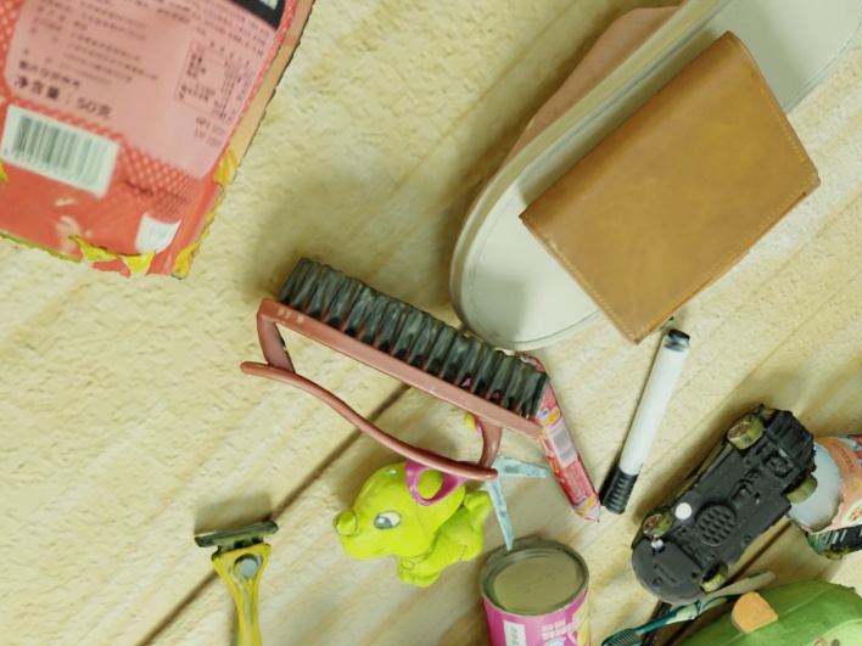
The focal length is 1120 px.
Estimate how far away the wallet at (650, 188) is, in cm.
55.5
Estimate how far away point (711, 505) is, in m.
0.748
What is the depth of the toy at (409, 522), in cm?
64.5
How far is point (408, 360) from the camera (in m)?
0.520
